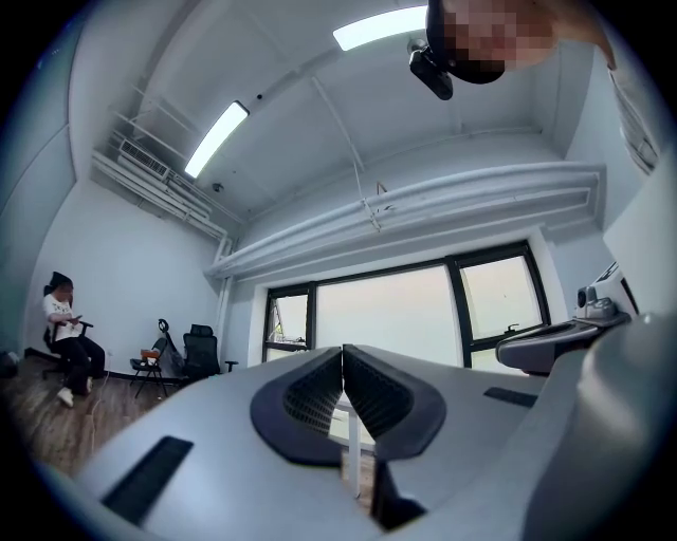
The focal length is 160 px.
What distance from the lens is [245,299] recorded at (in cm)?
234.3

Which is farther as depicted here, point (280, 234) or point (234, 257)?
point (234, 257)

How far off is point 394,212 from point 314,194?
1.388 m

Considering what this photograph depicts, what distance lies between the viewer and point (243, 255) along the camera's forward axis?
1804 mm

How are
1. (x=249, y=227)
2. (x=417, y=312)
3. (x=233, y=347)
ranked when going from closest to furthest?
(x=417, y=312) < (x=233, y=347) < (x=249, y=227)

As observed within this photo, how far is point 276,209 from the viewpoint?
2558 millimetres

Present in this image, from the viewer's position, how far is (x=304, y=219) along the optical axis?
209.3 centimetres

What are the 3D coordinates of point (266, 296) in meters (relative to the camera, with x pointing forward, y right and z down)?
(2.447, -1.207, 0.440)

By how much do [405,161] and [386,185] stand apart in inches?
17.93

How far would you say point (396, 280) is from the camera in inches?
67.95

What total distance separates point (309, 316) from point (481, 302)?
1916 mm

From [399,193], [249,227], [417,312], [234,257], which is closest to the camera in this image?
[399,193]

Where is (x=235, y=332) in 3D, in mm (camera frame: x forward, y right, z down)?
(2227, -1701, 1023)

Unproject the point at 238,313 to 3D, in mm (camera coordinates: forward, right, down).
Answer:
(2326, -1672, 723)

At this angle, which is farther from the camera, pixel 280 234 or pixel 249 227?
pixel 249 227

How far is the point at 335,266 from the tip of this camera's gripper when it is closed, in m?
1.629

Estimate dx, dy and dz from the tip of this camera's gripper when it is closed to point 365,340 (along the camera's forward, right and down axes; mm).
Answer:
(1535, 267, 726)

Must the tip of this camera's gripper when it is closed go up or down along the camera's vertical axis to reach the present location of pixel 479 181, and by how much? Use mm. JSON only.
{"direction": "up", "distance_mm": 682}

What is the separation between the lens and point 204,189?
2127 mm

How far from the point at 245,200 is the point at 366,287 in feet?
8.385

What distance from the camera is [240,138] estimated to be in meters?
1.526

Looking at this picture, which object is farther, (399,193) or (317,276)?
(317,276)

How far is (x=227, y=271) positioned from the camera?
2279mm

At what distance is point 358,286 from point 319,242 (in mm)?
719

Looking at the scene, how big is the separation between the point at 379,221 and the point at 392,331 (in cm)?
110.3

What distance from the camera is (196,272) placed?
2.269 m

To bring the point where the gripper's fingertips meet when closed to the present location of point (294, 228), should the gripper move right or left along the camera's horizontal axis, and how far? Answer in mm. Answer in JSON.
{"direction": "left", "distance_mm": 431}
